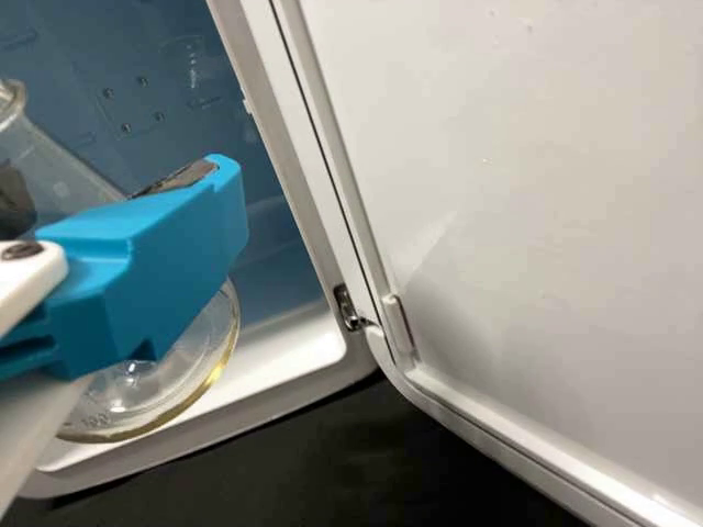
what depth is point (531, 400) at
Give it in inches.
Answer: ~7.8 in.
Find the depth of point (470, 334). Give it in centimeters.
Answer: ~20.7 cm.
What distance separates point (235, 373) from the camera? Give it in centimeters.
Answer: ~33.0 cm.
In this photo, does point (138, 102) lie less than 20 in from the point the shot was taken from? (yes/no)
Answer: Yes.
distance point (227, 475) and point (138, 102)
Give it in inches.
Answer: ~12.4 in.
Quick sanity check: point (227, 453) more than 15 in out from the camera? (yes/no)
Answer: No.
